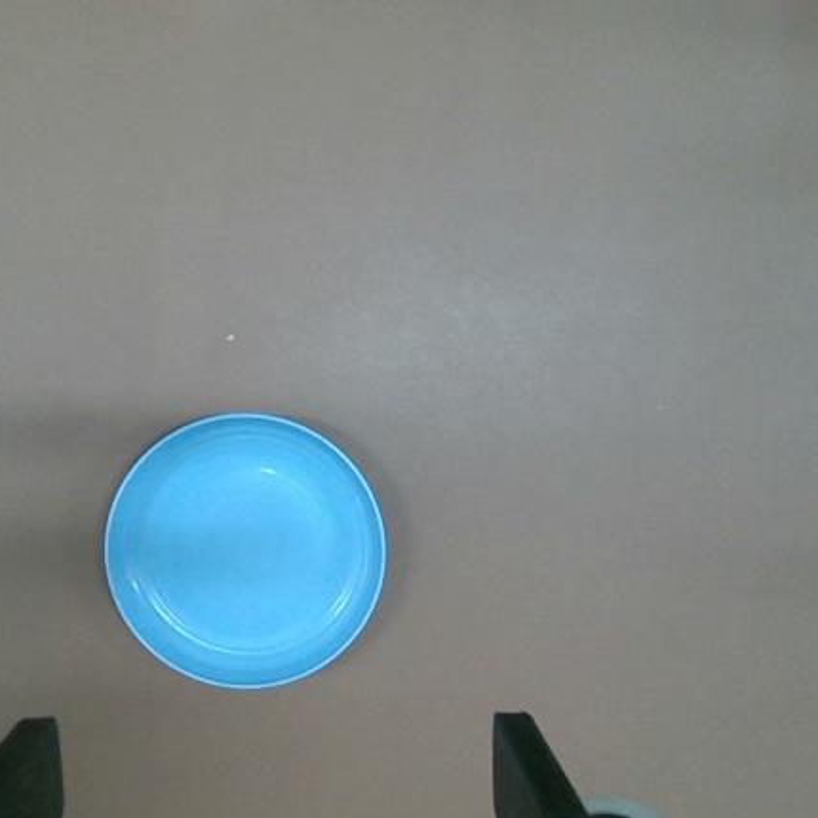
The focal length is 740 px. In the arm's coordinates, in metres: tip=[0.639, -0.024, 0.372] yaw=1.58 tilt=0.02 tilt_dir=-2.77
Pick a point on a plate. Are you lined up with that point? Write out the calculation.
Plate: at (248, 527)
Going straight down, the gripper lands at: (310, 493)
Offset right in the picture ≈ -0.045 m
Offset up in the picture ≈ -0.025 m
Picture right, in the arm's axes = (cos(yaw), sin(yaw)) = (cos(1.58), sin(1.58)) = (-0.009, 1.000)
Picture up, in the arm's axes = (-sin(yaw), cos(yaw)) = (-1.000, -0.009)
Move = offset right × picture right + offset up × picture up = -0.045 × (-0.009, 1.000) + (-0.025) × (-1.000, -0.009) = (0.025, -0.045) m
Target = tip + move = (0.639, -0.024) + (0.025, -0.045) = (0.664, -0.069) m
Length of the move = √(0.025² + (-0.045)²) = 0.051 m
Lined up (within 0.02 m)? 0.051 ≥ 0.02, so no
